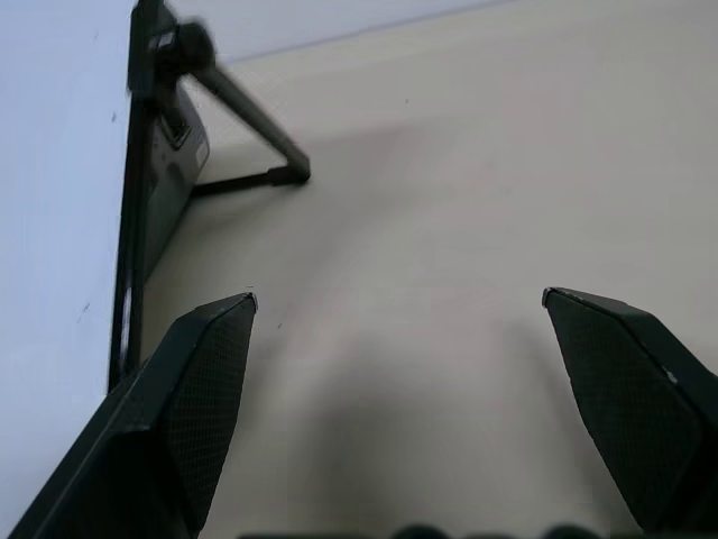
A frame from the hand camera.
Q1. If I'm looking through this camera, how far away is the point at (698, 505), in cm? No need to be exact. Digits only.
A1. 6

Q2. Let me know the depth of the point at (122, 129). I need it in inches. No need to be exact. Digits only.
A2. 5

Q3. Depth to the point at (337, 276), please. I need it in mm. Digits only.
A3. 168

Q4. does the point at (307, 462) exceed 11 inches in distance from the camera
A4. No

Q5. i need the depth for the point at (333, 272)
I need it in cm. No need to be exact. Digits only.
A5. 17

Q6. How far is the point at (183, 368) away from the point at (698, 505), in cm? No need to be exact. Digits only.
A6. 8

